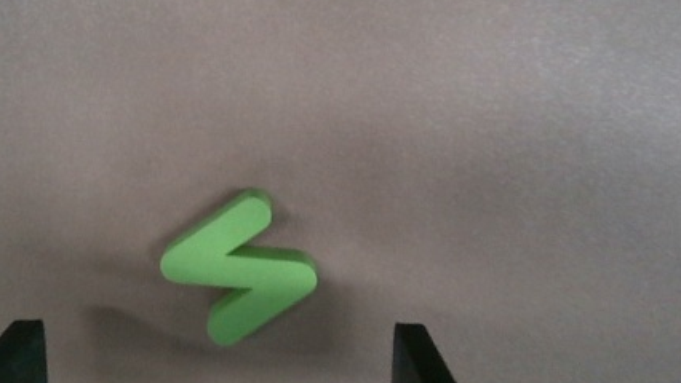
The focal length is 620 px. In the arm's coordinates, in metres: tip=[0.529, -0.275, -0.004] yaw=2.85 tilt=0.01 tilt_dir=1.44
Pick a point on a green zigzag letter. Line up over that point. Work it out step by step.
Green zigzag letter: at (272, 278)
Going straight down, the gripper lands at: (219, 353)
Offset right in the image ≈ 0.015 m
Offset up in the image ≈ 0.024 m
Image right, in the arm's axes = (cos(yaw), sin(yaw)) = (cos(2.85), sin(2.85)) = (-0.958, 0.287)
Image up, in the arm's axes = (-sin(yaw), cos(yaw)) = (-0.287, -0.958)
Move = offset right · image right + offset up · image up = 0.015 · (-0.958, 0.287) + 0.024 · (-0.287, -0.958) = (-0.021, -0.019) m
Target = tip + move = (0.529, -0.275) + (-0.021, -0.019) = (0.508, -0.294) m
Distance to move = √((-0.021)² + (-0.019)²) = 0.028 m
Lined up before the move (within 0.02 m)? 0.028 ≥ 0.02, so no
